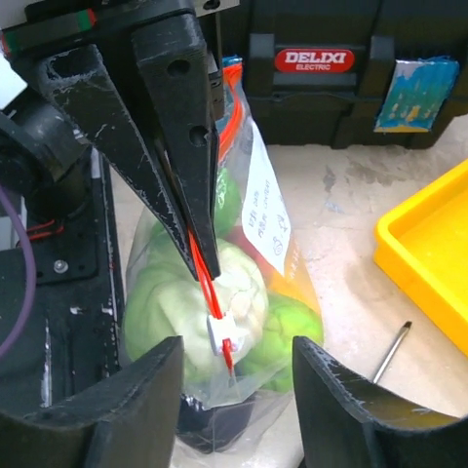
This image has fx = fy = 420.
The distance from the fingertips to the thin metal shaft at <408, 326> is 33.1 cm.
